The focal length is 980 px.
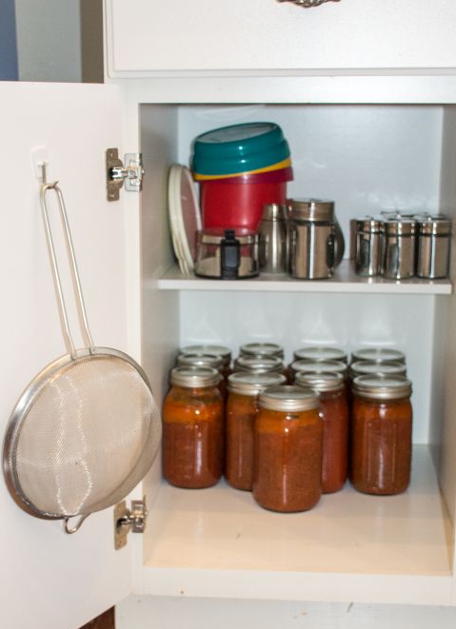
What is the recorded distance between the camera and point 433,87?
1.24 meters

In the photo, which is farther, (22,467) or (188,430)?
(188,430)

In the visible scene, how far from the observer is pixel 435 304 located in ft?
5.90

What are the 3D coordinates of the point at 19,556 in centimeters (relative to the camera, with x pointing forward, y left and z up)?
(112, 24, -28)

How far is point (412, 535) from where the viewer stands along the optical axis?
146 cm

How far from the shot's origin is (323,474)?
64.2 inches

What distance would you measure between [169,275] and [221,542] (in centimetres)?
41

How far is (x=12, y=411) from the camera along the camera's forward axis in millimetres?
1077

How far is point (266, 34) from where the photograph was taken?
4.02 ft

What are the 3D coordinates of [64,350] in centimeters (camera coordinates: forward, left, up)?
(116, 19, -4)

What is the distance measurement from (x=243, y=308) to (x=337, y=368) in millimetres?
274

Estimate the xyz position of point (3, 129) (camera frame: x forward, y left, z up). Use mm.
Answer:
(1032, 235, 193)

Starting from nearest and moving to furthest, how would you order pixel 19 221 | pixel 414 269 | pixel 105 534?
pixel 19 221 < pixel 105 534 < pixel 414 269

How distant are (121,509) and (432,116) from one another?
92 centimetres

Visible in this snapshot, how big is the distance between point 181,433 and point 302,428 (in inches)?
8.6

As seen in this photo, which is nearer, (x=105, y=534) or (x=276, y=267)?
(x=105, y=534)

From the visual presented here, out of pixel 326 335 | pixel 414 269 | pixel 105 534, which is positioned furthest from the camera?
pixel 326 335

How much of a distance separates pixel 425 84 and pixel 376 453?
2.10ft

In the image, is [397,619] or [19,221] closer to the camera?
[19,221]

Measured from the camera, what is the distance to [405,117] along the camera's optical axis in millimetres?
1772

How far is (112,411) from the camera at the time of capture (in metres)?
1.17

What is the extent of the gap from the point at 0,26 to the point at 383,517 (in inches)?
70.0

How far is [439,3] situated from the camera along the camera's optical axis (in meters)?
1.20
